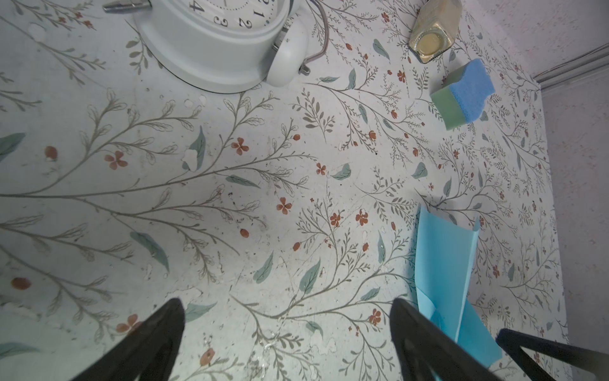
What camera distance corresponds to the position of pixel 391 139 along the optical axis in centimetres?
26.8

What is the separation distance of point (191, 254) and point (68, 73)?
0.460 feet

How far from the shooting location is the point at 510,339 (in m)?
0.218

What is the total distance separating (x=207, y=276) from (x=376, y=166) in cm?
20.6

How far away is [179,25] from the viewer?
13.2cm

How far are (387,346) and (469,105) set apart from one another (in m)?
0.316

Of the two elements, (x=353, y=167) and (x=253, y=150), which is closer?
(x=253, y=150)

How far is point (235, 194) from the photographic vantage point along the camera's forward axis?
0.177 metres

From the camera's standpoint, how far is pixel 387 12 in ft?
0.990

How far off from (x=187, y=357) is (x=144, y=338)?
10.0 cm

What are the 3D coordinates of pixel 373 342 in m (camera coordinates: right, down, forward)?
(0.088, 0.146, 0.215)

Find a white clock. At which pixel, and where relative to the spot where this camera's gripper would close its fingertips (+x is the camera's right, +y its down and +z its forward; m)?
[214, 43], offset (-0.045, -0.139, 0.043)

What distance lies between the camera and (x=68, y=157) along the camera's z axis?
0.444ft

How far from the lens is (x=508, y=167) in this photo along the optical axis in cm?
39.6

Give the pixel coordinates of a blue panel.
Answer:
[445, 264]

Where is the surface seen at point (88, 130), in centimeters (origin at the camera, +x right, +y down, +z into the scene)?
(-13.2, -3.6, 14.2)

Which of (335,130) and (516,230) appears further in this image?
(516,230)

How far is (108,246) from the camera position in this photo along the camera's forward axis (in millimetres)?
138
